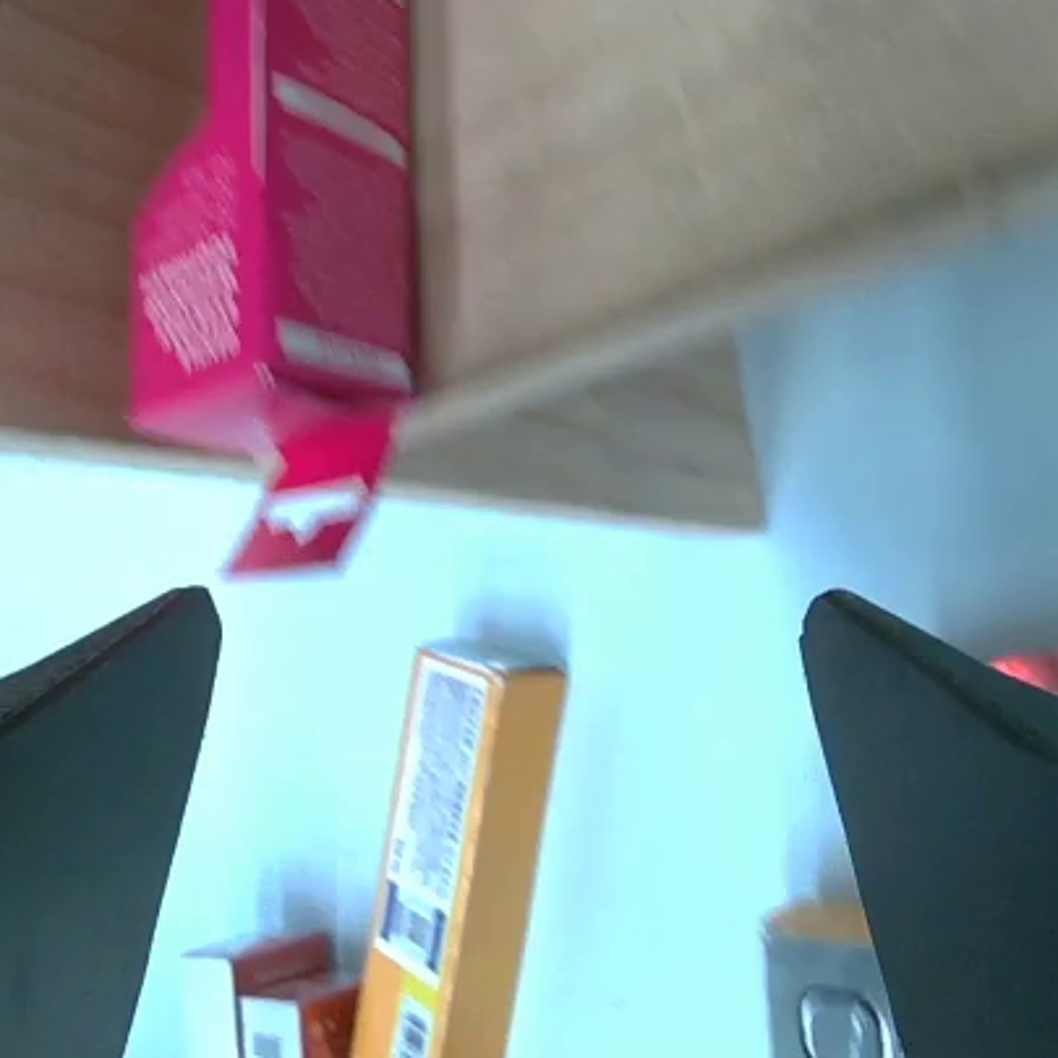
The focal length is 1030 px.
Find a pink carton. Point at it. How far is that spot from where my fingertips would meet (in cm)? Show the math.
Where the fingertips would meet: at (507, 610), depth ≈ 14.9 cm
Pink carton: at (275, 320), depth ≈ 14.6 cm
Forward = object depth - fingertip depth = 14.6 - 14.9 = -0.3 cm
Right of the fingertips ≈ -3.3 cm
Down from the fingertips ≈ -4.2 cm
Distance = √(forward² + right² + down²) = √((-0.3)² + (-3.3)² + (-4.2)²) = 5.3 cm
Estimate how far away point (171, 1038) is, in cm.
56.3
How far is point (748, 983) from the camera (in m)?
0.347
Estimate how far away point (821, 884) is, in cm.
33.4
